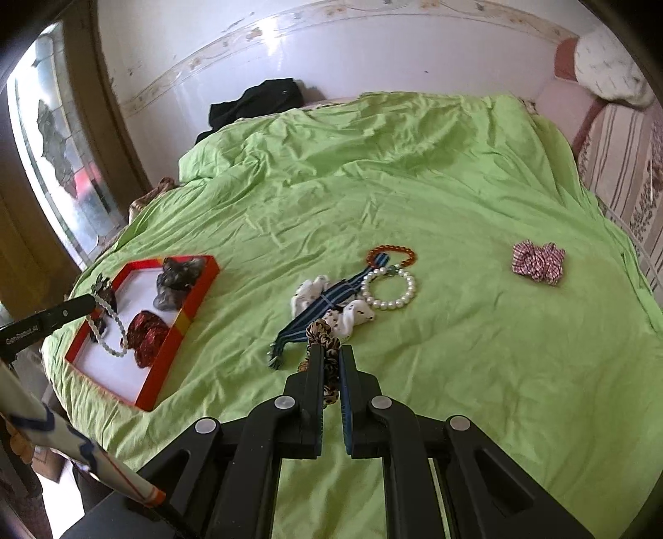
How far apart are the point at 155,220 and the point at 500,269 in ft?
2.723

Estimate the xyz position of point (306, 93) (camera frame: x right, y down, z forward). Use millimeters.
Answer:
(-73, -669, 703)

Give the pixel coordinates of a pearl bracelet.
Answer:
(390, 290)

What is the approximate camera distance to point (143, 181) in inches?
40.20

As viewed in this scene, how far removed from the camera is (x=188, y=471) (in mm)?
45

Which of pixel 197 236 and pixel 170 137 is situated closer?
pixel 197 236

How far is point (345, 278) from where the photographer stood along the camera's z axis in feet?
1.101

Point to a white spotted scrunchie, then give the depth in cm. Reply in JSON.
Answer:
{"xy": [352, 317], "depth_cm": 26.2}

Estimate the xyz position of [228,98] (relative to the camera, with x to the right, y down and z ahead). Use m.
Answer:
(-0.391, -0.742, 0.752)

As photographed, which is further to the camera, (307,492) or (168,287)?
(168,287)

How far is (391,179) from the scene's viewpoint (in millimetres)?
484

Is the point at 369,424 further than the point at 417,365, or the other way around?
the point at 417,365

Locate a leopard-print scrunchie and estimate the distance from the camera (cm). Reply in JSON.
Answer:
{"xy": [325, 339], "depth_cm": 12.4}

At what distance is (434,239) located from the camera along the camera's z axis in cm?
35.7

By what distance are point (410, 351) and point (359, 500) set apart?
153 mm

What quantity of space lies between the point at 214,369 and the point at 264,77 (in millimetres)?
949

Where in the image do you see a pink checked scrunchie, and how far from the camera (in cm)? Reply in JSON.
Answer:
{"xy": [538, 261], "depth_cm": 24.3}

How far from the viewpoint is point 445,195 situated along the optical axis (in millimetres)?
428

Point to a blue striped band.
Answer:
[315,315]

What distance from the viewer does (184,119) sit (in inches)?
32.91

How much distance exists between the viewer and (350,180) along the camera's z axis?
0.505 meters

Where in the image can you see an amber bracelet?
(393, 253)

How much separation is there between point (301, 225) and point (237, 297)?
183 millimetres
